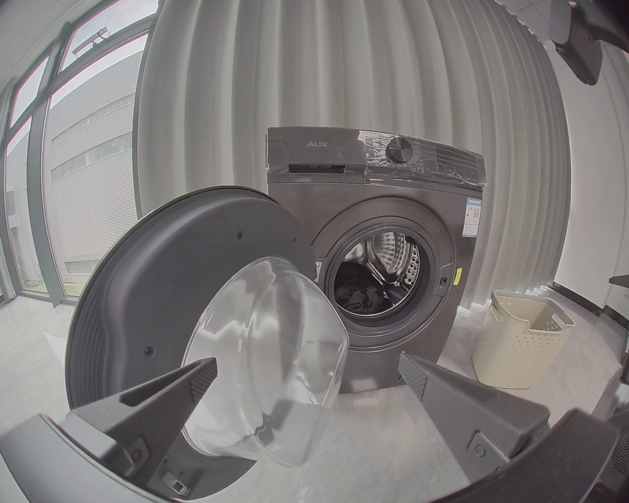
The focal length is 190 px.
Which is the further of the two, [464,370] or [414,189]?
[464,370]

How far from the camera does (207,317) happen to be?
14.6cm

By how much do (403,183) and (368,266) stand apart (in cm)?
42.7

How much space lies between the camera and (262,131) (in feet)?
2.387

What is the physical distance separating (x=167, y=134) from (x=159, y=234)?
2.981 feet

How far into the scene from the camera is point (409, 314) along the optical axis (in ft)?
1.742

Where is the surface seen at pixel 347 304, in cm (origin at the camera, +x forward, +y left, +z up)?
(61.5, -10.8, -17.4)

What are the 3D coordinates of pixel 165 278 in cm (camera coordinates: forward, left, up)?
(11.1, 10.2, -1.7)

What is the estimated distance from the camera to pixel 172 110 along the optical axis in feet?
1.982

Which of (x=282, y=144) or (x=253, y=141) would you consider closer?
(x=282, y=144)

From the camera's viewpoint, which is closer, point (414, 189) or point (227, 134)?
point (414, 189)

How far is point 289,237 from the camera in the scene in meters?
0.284

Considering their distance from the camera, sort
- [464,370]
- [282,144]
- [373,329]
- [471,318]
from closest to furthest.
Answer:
[282,144], [373,329], [464,370], [471,318]

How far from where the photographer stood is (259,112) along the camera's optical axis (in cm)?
69.5

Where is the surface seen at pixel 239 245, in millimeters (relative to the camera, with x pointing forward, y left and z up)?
(183, 74, 7)

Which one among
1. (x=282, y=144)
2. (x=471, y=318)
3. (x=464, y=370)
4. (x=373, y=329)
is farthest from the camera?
(x=471, y=318)

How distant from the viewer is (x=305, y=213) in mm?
423

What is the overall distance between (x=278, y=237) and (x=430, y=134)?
1036mm

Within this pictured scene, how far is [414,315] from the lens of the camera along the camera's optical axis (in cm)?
53.3

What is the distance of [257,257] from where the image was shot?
0.213m

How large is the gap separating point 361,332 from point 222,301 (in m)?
0.468

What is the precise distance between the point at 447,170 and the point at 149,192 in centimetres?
110.0

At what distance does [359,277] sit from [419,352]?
351 millimetres
